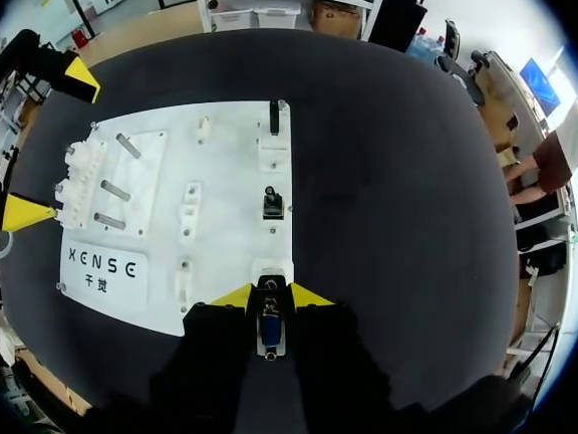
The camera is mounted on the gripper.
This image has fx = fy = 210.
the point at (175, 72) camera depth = 9.2 in
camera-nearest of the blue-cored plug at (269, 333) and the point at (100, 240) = the blue-cored plug at (269, 333)
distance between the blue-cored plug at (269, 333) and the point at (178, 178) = 6.8 in
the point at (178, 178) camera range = 7.5 in
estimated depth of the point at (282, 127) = 7.4 in
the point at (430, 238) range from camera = 8.0 in
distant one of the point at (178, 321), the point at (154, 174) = the point at (154, 174)
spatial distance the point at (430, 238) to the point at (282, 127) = 8.0 in
